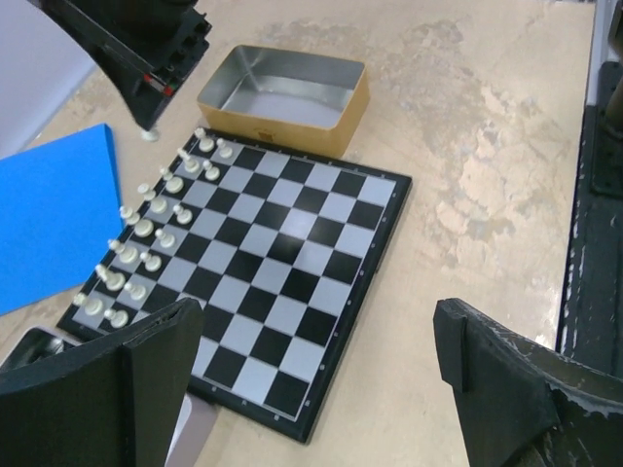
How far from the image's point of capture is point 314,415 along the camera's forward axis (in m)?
0.346

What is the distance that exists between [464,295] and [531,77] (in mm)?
310

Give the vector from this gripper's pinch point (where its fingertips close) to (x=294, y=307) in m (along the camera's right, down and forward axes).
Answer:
(-0.020, 0.044, 0.248)

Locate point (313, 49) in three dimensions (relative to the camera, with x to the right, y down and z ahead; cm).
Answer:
(0.5, -26.8, 61.0)

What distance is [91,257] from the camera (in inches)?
19.27

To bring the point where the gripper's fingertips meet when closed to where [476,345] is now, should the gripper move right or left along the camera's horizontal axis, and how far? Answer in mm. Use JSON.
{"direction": "right", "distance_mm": 40}

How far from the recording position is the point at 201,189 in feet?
1.614

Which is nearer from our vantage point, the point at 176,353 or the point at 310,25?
the point at 176,353

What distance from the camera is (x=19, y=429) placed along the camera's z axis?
67mm

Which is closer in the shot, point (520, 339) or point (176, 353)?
point (520, 339)

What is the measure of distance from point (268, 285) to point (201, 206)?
132 millimetres

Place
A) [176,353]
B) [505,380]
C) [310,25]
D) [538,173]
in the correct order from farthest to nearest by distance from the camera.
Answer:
[310,25] > [538,173] > [176,353] > [505,380]

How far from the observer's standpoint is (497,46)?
0.543 meters

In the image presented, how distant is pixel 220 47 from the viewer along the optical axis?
651 mm

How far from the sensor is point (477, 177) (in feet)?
1.468

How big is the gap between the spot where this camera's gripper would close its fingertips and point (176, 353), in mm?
50

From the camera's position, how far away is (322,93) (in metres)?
0.553

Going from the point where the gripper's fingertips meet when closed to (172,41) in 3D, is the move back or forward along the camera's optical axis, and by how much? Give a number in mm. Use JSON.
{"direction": "forward", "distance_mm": 155}

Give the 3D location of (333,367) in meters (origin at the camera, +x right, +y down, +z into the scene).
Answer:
(0.020, 0.116, 0.363)

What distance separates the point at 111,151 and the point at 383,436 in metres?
0.479

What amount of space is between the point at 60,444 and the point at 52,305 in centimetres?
46.2

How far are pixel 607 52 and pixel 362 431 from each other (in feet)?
1.771

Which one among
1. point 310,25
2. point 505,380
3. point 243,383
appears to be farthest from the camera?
point 310,25

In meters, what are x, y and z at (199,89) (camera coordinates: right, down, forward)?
(-0.158, -0.204, 0.609)

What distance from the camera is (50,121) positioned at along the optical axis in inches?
25.42

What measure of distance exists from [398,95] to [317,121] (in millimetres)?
110
